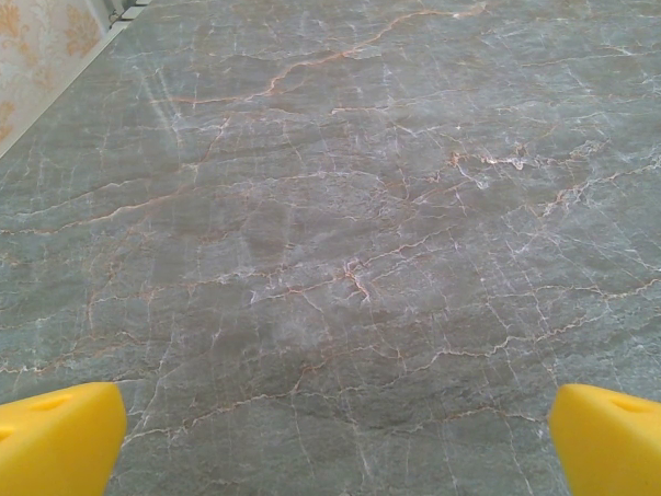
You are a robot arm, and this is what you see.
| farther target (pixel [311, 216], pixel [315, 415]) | pixel [311, 216] |
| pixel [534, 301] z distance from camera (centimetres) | 17.5 |
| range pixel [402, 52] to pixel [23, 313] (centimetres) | 27.3 |
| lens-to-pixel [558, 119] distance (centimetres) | 24.2 |
